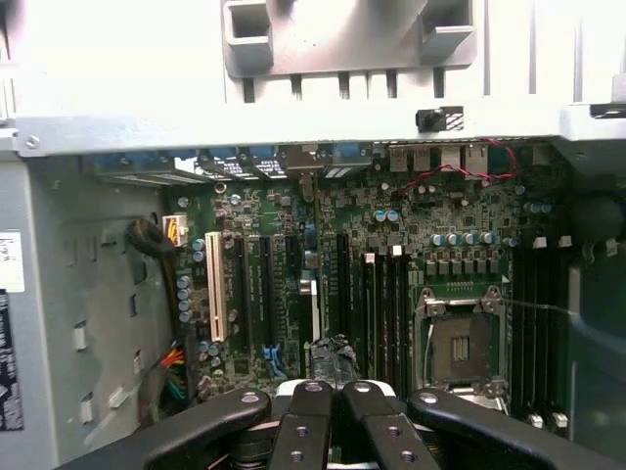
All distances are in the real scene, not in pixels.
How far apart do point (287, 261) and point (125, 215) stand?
0.122 meters

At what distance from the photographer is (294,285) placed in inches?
12.35

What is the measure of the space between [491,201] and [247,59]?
225mm

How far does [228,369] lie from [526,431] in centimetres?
26.8

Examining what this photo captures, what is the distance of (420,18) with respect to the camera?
308 millimetres

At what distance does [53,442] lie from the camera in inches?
6.77

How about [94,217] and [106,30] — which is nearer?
[94,217]

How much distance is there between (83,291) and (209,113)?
118 millimetres

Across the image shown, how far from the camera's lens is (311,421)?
0.090 meters

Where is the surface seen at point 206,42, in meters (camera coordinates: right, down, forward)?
(-0.087, -0.162, 0.314)

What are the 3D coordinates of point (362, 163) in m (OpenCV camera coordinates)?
(0.026, -0.039, 0.199)

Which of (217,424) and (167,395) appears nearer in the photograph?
(217,424)

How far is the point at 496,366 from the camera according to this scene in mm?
320

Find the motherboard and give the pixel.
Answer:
[323,254]

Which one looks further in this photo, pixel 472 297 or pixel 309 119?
pixel 472 297

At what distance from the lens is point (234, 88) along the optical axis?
31.8 centimetres

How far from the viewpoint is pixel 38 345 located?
0.168 meters

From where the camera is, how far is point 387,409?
0.099 meters
